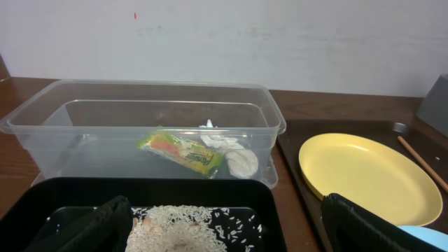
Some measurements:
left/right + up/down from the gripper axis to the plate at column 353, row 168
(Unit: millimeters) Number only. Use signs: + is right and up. (202, -144)
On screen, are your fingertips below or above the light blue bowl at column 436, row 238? above
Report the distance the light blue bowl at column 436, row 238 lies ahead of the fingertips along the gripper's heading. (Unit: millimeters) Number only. 77
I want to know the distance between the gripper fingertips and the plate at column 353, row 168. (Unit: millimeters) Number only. 332
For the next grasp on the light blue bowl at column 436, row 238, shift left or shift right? right
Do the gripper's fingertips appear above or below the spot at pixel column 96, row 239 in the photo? above
